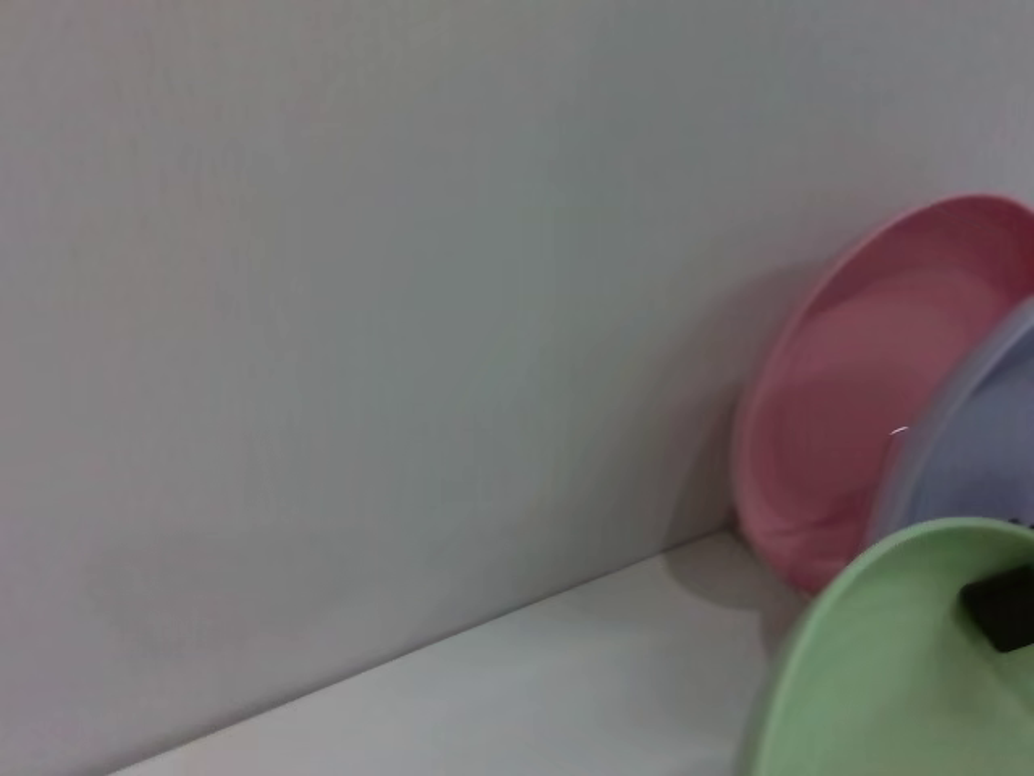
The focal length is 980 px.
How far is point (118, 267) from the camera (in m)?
0.31
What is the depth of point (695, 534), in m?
0.53
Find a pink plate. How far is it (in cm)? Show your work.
Position in the image: (860, 356)
Edges: (752, 543), (984, 196)
Apparent size = √((984 − 752)² + (543 − 196)²) = 417 px
True size ≈ 18.2 cm
Depth = focal length × true size ÷ apparent size = 980 × 18.2 ÷ 417 = 42.8 cm
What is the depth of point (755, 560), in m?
0.52
